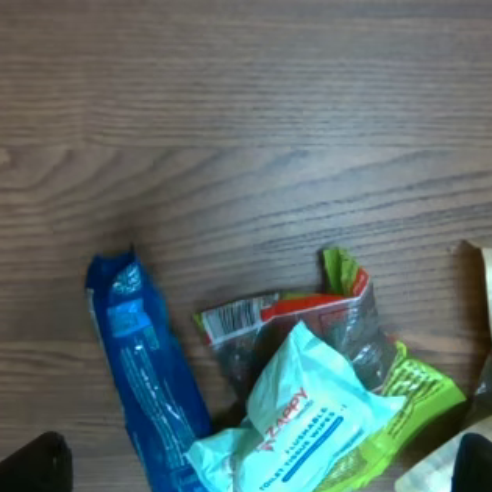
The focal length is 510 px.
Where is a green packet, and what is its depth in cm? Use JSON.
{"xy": [414, 381], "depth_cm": 33.0}
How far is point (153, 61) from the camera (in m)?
0.316
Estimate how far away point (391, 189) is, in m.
0.332
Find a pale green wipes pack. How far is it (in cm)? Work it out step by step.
Pixel: (264, 461)
Edges: (249, 398), (331, 468)
Apparent size = sqrt((331 - 249)**2 + (468 - 398)**2) = 108 px
Physical size ~ 6.0 cm
Depth = focal length * physical size / apparent size = 510 * 6.0 / 108 = 28.3 cm
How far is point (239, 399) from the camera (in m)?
0.324
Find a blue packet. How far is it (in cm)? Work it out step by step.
Pixel: (167, 420)
Edges: (123, 408), (195, 386)
Apparent size = sqrt((195 - 123)**2 + (408 - 386)**2) = 75 px
Physical size ~ 4.4 cm
Depth = focal length * physical size / apparent size = 510 * 4.4 / 75 = 29.9 cm
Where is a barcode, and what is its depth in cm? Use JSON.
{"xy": [230, 320], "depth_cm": 31.3}
